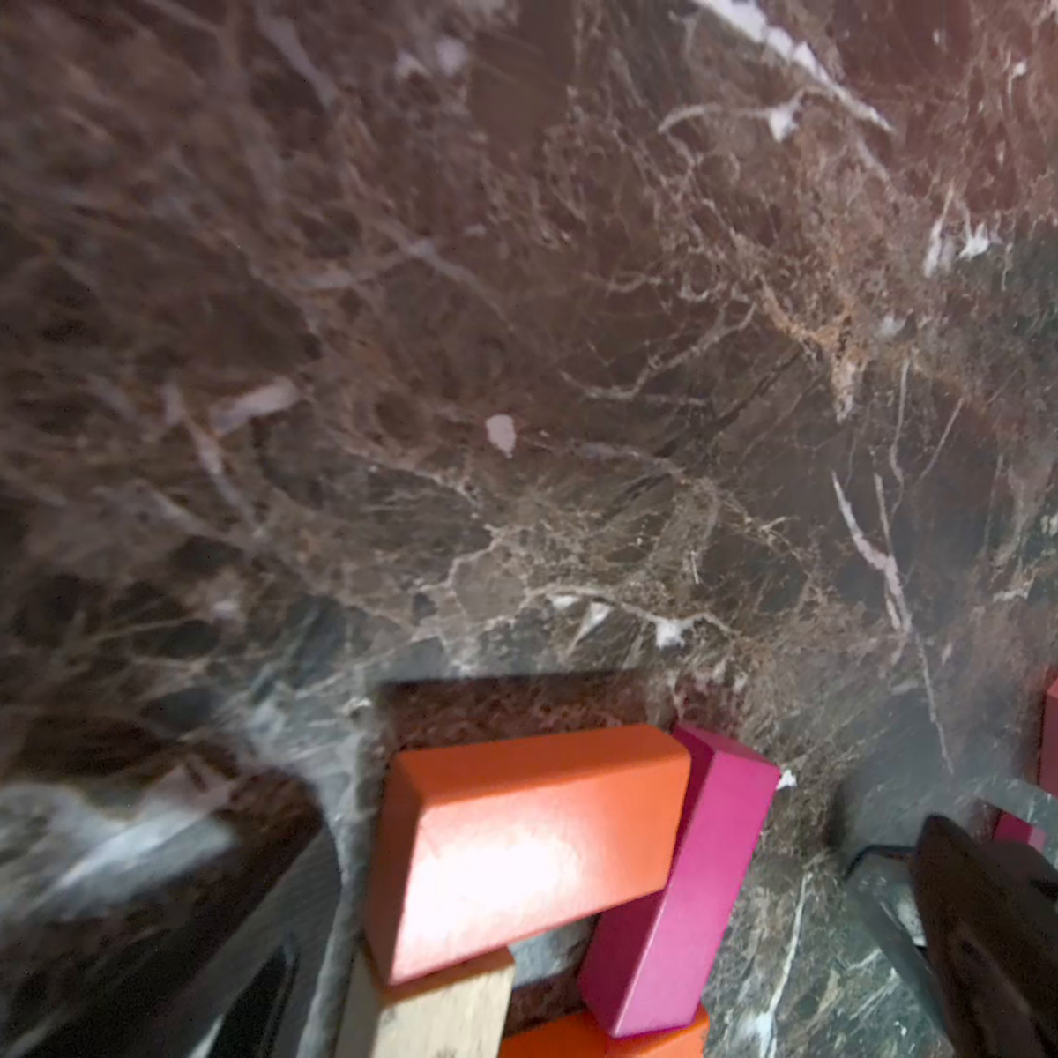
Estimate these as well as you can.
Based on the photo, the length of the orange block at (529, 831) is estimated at 2.4 inches.
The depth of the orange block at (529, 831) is 4.1 inches.
